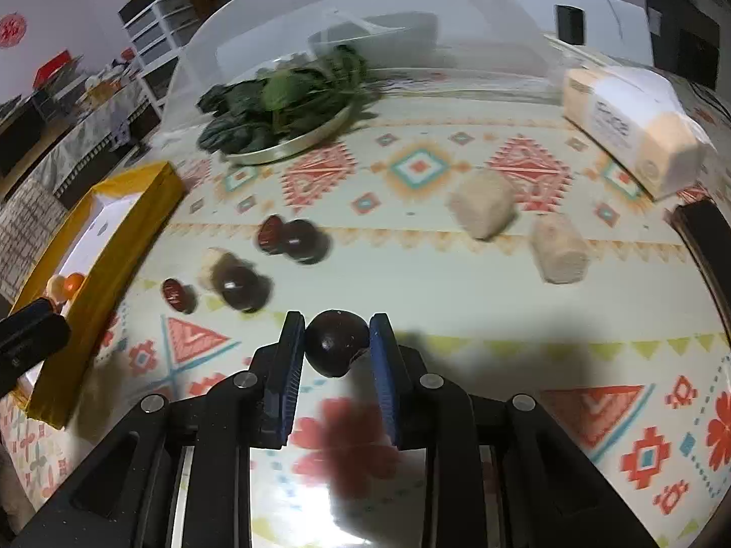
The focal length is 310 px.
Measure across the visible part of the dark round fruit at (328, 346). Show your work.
Actual size: about 2.7 cm
Edges: (312, 367), (355, 314)
Size in pixels = sqrt((355 - 312)^2 + (367 - 314)^2) = 68 px
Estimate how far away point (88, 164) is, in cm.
112.2
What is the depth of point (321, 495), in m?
0.108
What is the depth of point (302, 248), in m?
0.195
